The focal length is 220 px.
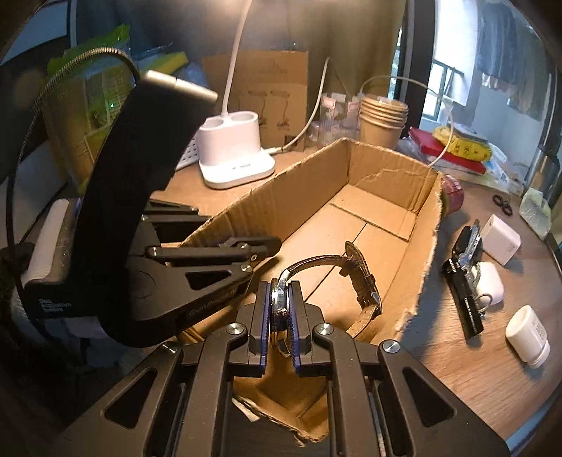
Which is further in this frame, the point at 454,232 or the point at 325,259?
the point at 454,232

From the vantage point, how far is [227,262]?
12.7 centimetres

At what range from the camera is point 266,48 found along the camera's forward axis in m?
0.285

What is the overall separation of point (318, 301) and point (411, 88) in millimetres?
565

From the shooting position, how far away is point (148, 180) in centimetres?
6.0

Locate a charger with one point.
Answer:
(501,239)

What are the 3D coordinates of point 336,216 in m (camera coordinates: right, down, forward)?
(0.066, -0.015, 0.235)

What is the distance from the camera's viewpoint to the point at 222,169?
0.289 m

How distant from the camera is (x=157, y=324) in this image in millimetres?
69

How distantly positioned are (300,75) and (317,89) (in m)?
0.090

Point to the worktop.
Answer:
(474, 369)

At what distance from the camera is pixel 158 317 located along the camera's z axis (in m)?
0.068

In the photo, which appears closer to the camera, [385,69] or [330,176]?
[330,176]

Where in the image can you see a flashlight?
[464, 292]

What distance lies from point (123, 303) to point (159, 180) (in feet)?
0.158

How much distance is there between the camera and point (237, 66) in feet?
0.813

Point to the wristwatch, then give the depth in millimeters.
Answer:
(281,302), 104 millimeters

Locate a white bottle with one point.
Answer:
(529, 332)

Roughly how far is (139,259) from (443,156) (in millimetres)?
478

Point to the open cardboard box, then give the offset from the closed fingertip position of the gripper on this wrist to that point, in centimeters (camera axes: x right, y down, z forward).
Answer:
[386, 165], offset (13.0, -11.3, 9.8)

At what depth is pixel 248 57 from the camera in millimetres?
231

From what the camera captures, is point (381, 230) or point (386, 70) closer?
point (381, 230)

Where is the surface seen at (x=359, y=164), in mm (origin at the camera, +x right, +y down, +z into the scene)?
(104, -82, 250)
